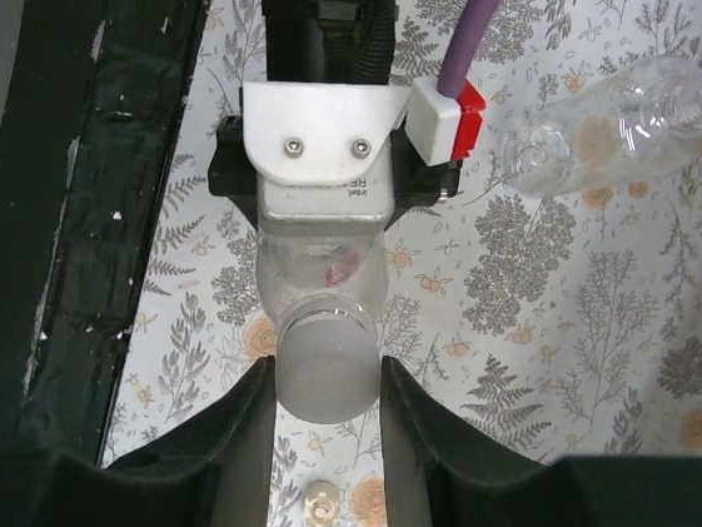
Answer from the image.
On screen, must the white cap seen at [327, 353] move down or up to reach the bottle seen at [641, 124]? -> up
i need to know: does the bottle seen at [641, 124] go farther from the camera or closer to the camera when it's moved to the white cap seen at [327, 353]? -> closer
The bottle seen at [641, 124] right of jaws? -> Yes.
Which horizontal direction in the frame leads the white cap seen at [327, 353] to the bottle seen at [641, 124]? -> right
